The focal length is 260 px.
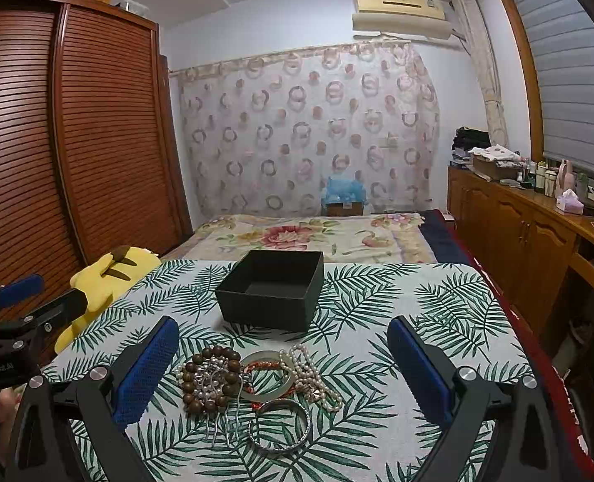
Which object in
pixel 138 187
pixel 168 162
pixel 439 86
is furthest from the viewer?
pixel 439 86

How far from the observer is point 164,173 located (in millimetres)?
1312

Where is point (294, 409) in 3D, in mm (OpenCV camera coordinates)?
(-1, 168, 217)

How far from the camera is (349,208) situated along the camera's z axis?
206.0 cm

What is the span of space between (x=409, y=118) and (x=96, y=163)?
2.206m

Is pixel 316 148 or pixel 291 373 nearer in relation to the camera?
pixel 291 373

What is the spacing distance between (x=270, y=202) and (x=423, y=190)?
4.606 feet

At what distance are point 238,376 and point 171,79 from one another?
2701 millimetres

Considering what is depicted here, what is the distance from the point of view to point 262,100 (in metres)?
1.992

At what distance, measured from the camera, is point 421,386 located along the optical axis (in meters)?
0.076

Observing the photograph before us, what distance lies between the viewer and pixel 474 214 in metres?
1.584

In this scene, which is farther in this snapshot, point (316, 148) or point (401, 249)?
point (316, 148)

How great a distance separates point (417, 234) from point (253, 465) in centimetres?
129.7

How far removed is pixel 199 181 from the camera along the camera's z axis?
91.84 inches

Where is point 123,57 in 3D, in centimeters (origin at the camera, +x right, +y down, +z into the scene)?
(-85.4, -94.4, 81.4)

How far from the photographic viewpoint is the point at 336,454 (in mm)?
165

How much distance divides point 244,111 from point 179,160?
790 mm

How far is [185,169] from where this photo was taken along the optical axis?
229.6 centimetres

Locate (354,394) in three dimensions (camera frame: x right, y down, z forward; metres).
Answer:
(0.062, 0.158, 0.227)

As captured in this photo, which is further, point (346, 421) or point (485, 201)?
point (485, 201)

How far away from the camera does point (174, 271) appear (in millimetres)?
520

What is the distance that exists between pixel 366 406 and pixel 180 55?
2866mm

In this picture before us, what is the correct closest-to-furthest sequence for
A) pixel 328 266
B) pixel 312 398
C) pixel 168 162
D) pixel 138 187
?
1. pixel 312 398
2. pixel 328 266
3. pixel 138 187
4. pixel 168 162
